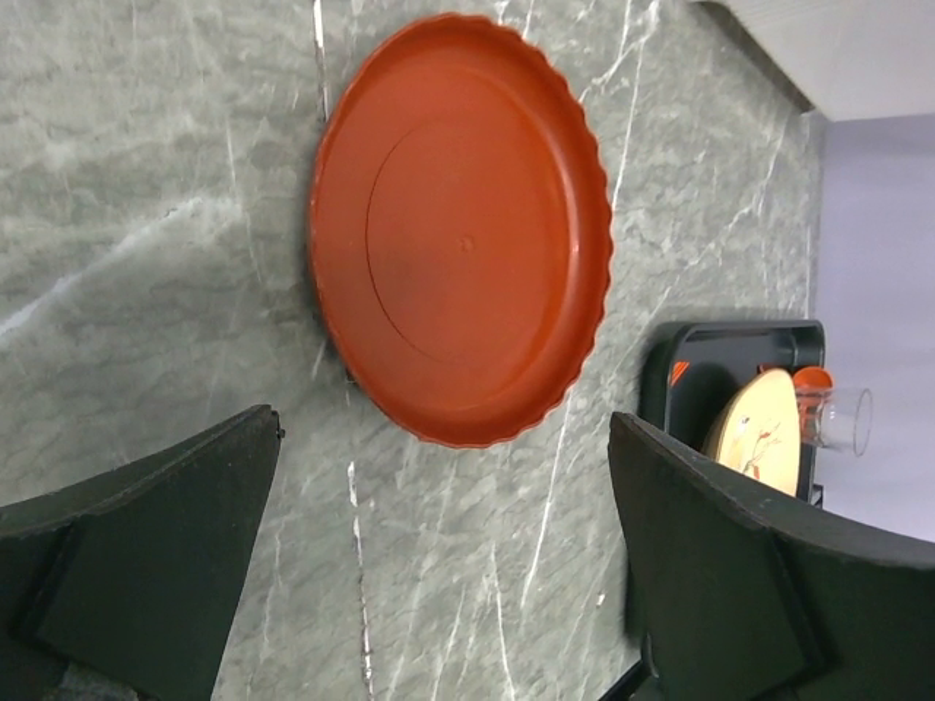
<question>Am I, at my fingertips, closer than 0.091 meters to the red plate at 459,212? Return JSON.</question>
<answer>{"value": false}</answer>
